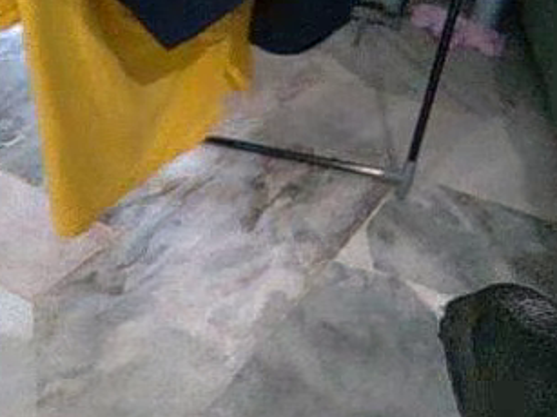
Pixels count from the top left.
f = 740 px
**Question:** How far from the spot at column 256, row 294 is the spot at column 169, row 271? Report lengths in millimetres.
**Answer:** About 137 mm.

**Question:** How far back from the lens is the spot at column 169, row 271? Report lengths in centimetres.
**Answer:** About 110.0 cm.

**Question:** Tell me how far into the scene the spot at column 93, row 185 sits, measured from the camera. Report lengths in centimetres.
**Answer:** About 88.4 cm.

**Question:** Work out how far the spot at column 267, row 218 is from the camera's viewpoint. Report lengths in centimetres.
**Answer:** About 123.5 cm.

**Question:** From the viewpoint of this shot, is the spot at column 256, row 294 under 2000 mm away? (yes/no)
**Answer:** Yes.

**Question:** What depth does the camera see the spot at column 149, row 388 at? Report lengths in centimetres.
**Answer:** About 93.1 cm.

